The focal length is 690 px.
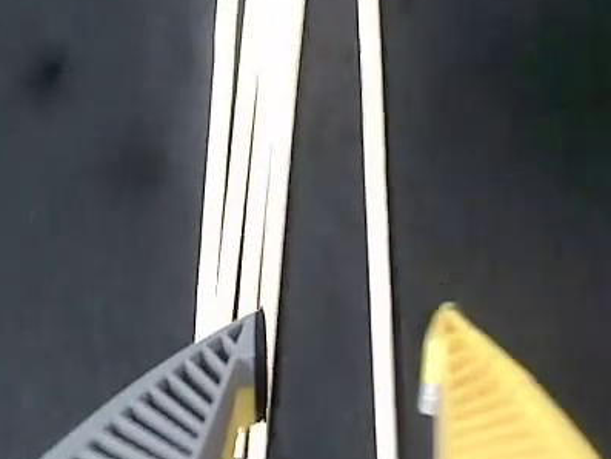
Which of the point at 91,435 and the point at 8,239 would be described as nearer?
the point at 91,435

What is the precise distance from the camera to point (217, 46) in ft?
0.627

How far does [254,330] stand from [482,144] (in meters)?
0.090

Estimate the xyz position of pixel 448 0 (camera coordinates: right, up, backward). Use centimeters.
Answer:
(3.7, 5.9, -18.1)

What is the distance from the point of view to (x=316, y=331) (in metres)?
0.207

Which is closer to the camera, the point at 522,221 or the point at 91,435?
the point at 91,435

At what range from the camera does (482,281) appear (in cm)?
19.5

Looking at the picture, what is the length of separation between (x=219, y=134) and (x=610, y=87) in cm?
10.4

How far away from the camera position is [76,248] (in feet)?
0.699

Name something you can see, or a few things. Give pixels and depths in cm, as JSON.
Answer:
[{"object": "loose chopsticks", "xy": [256, 174], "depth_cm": 19.8}]

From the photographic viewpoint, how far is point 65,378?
22.4 cm

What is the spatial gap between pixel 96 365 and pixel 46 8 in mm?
108

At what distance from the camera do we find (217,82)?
193 millimetres

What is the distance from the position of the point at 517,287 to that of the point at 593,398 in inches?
1.53

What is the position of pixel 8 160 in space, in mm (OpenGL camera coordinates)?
(-89, 20, -210)

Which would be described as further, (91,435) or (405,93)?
(405,93)

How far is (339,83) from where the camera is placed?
0.624ft

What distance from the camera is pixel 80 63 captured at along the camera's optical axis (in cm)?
19.9
